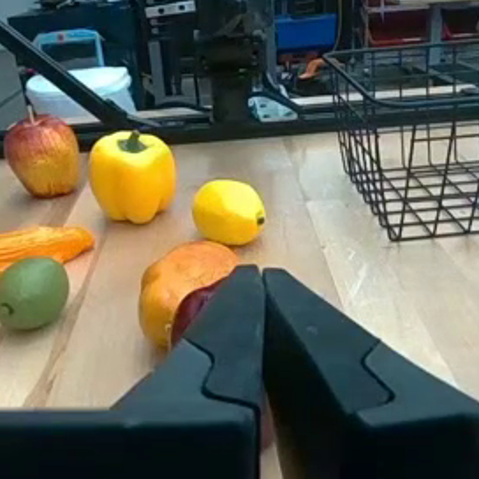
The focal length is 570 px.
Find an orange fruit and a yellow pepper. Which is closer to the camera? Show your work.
Orange fruit: pixel (198, 261), depth ≈ 35.8 cm
Yellow pepper: pixel (131, 155), depth ≈ 50.7 cm
Depths: 35.8 < 50.7
Answer: orange fruit
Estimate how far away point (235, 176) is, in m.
0.626
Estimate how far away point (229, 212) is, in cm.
46.1
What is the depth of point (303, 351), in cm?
7.4
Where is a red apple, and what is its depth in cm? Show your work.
Pixel: (41, 143)
Opposite edges: (41, 115), (41, 196)
Size in pixels = 196 − 115 = 81 px
Actual size ≈ 8.5 cm
Distance = focal length × actual size / size in pixels = 570 × 8.5 / 81 = 59.8 cm
